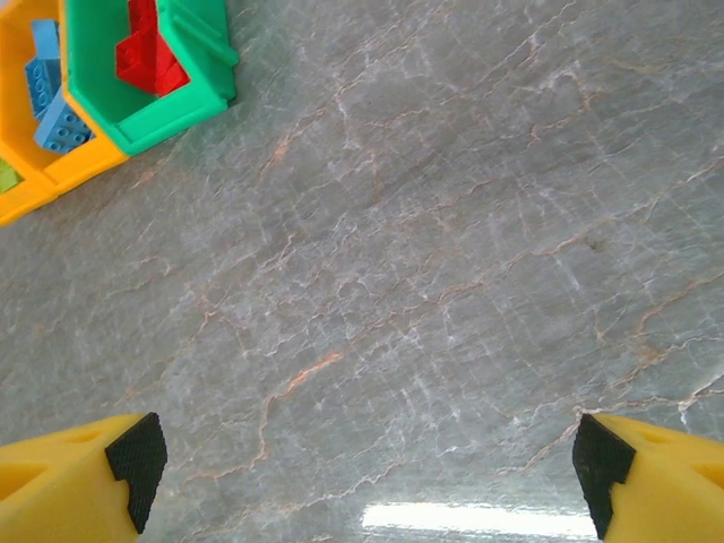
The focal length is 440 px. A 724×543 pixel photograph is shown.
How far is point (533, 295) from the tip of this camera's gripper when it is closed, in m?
0.190

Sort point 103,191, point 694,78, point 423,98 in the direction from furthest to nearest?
point 103,191
point 423,98
point 694,78

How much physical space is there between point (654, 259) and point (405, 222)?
0.473 feet

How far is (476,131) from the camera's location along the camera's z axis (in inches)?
11.00

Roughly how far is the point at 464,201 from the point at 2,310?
586 mm

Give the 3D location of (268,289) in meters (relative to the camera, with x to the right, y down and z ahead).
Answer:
(-0.077, 0.017, 0.348)

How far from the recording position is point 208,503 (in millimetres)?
360

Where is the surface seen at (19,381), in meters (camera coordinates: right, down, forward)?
(-0.406, 0.133, 0.512)

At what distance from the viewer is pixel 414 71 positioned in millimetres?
303

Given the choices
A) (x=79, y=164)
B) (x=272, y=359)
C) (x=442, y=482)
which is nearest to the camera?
(x=442, y=482)

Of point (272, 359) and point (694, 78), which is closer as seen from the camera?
point (694, 78)

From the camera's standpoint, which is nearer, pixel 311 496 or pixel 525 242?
pixel 525 242

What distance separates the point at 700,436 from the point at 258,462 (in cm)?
28.5

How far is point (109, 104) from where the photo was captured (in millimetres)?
383

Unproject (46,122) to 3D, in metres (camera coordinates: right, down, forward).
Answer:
(-0.303, -0.138, 0.415)

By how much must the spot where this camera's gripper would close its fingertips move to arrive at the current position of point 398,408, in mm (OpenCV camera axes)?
(21, 57, 195)

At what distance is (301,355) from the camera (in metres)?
0.328

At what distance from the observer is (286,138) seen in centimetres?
35.2

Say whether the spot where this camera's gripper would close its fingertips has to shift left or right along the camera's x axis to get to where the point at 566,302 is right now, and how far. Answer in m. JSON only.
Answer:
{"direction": "right", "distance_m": 0.112}

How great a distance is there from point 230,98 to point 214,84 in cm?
2.9

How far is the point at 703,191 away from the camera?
22.1cm

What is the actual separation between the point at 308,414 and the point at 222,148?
0.236 meters

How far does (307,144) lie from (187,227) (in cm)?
14.2

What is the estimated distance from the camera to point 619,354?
233 mm

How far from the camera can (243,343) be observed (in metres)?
0.356

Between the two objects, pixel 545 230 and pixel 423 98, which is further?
pixel 423 98

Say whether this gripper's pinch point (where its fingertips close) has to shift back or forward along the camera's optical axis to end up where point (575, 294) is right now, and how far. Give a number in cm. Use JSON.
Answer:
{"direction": "forward", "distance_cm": 15.2}
